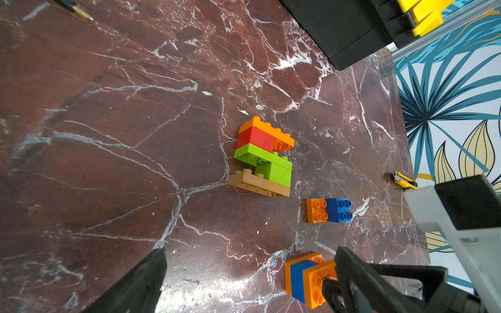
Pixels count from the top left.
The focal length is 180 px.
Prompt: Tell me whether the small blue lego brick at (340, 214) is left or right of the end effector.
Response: right

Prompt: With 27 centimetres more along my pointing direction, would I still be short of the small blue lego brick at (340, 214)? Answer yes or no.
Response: no

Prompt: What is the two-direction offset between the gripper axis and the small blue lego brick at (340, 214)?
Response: right by 13.0 centimetres; down by 9.5 centimetres

